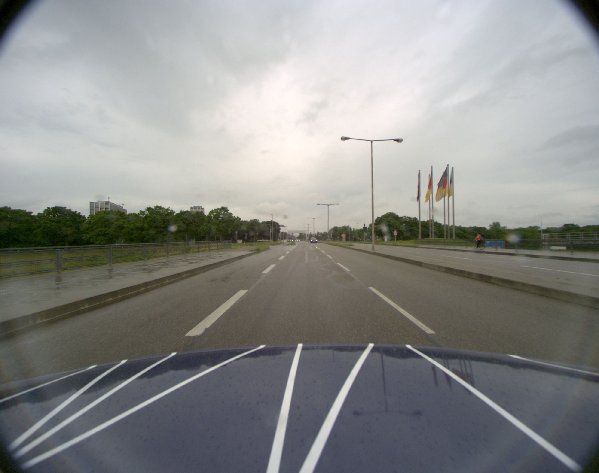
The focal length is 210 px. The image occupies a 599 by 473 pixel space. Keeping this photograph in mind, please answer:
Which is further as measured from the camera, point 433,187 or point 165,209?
point 165,209

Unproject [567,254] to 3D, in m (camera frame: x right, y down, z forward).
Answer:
(20.84, 1.24, 16.45)

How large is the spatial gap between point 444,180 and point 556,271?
51708mm

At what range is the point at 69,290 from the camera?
624cm

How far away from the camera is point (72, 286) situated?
684 centimetres

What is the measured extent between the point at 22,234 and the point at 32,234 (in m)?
1.85

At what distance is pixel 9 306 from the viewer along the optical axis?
15.9 ft

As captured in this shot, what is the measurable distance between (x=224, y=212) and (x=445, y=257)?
5125 cm

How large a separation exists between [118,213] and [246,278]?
73438 millimetres

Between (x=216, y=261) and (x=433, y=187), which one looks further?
(x=433, y=187)

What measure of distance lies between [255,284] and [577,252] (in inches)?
1016

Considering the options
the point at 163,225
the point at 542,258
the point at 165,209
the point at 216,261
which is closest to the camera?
the point at 216,261

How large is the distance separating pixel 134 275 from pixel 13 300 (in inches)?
143

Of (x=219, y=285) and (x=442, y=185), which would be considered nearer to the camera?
(x=219, y=285)

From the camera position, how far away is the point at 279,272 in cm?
1019

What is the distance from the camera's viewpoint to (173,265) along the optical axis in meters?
11.9

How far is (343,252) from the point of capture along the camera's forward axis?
21630 millimetres

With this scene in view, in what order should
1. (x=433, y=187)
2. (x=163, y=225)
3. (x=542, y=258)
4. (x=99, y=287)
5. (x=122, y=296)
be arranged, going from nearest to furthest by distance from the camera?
(x=122, y=296), (x=99, y=287), (x=542, y=258), (x=433, y=187), (x=163, y=225)

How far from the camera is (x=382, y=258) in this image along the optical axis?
1448 cm

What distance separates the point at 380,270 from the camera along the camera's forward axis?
9.65 m

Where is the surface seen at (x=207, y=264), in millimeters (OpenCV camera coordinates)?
(-5455, 1504, 12276)

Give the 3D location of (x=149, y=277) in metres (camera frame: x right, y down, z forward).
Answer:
(-6.01, 1.53, 8.35)

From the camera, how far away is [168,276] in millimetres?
8683
